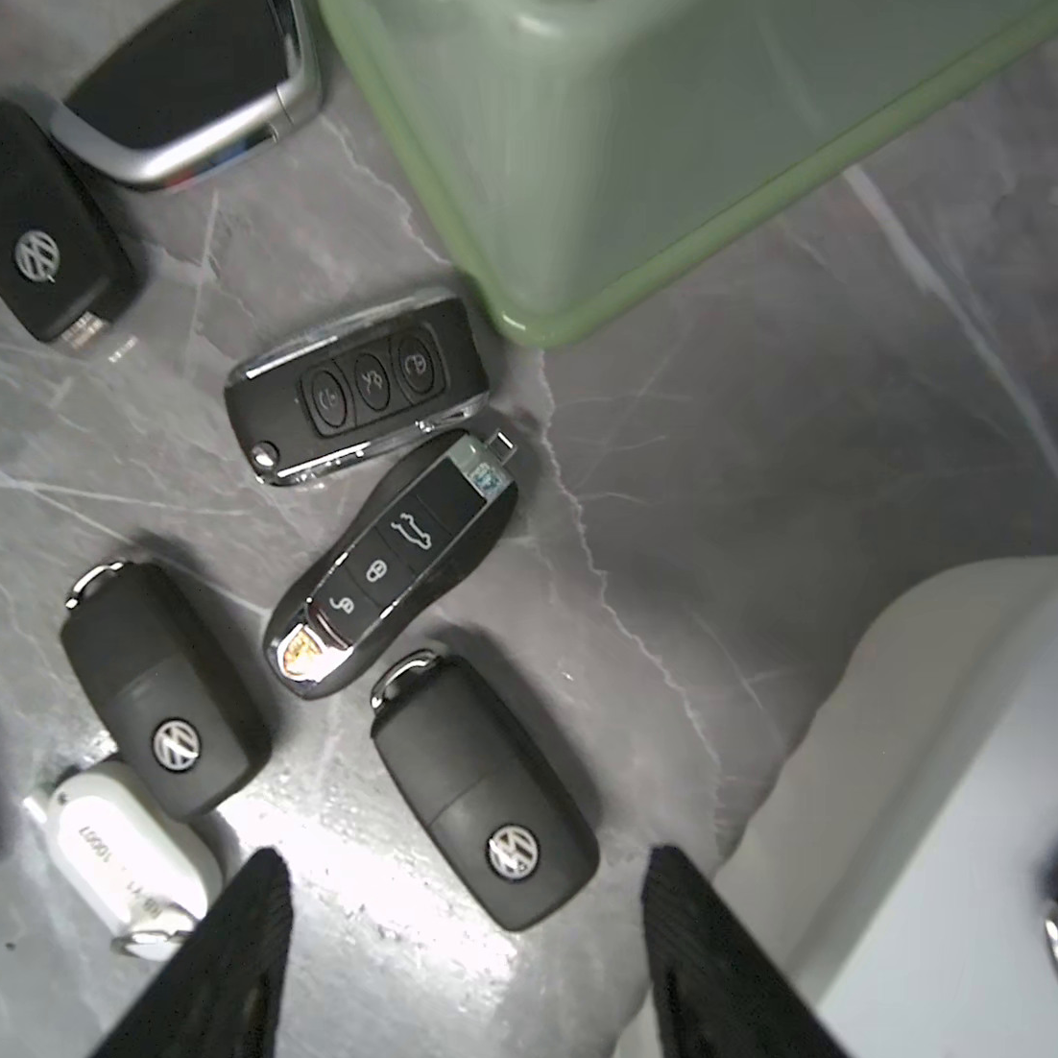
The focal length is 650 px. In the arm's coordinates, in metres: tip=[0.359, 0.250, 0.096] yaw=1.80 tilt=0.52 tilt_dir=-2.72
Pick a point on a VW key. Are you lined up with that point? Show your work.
VW key: pixel (485, 804)
Going straight down, the gripper lands at: (472, 748)
Error right in the picture ≈ 0.003 m
Error up in the picture ≈ -0.013 m
Picture right, in the arm's axes = (cos(yaw), sin(yaw)) = (cos(1.80), sin(1.80)) = (-0.227, 0.974)
Picture up, in the arm's axes = (-sin(yaw), cos(yaw)) = (-0.974, -0.227)
Move = error right × picture right + error up × picture up = 0.003 × (-0.227, 0.974) + (-0.013) × (-0.974, -0.227) = (0.012, 0.006) m
Target = tip + move = (0.359, 0.250) + (0.012, 0.006) = (0.371, 0.256) m
Length of the move = √(0.012² + 0.006²) = 0.013 m
Lined up (within 0.02 m)? 0.013 < 0.02, so yes
